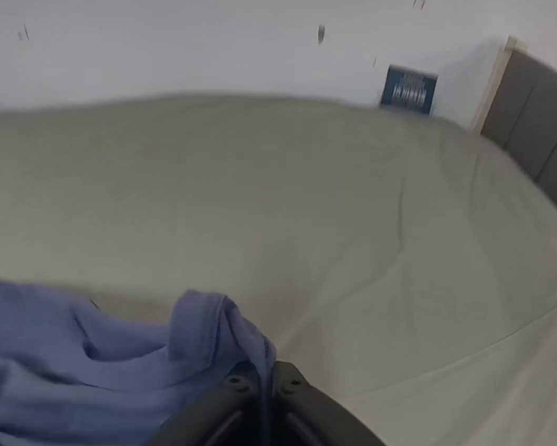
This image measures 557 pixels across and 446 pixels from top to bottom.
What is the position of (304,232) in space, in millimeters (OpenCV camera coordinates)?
(38, 14, 434)

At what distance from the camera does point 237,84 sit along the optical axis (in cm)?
85.0

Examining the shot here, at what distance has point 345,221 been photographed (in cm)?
45.8

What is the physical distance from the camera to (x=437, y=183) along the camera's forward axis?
1.814 feet

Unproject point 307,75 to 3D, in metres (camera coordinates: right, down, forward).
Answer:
(0.091, -0.447, 0.835)

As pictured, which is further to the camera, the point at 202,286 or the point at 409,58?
the point at 409,58

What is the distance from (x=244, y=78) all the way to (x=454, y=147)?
0.627 metres

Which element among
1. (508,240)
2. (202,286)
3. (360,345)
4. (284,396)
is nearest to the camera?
(284,396)

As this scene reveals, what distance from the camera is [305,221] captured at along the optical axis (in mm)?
451

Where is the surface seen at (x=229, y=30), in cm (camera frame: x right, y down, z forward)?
(-13.6, -55.0, 73.5)

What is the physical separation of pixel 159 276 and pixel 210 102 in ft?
1.855

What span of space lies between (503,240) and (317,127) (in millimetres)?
469

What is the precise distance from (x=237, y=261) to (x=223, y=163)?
0.762ft

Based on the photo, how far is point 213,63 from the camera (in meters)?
0.799

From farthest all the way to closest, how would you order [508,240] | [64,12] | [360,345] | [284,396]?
[64,12]
[508,240]
[360,345]
[284,396]

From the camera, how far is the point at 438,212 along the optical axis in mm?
487

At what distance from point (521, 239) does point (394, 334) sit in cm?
36.1

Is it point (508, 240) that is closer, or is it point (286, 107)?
point (508, 240)

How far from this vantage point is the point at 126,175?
50.6 cm

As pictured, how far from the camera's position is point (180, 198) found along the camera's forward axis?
46.8cm

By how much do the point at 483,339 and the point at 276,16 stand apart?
87.3 cm

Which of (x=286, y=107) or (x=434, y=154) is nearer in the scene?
(x=434, y=154)

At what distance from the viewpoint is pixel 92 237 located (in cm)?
39.7
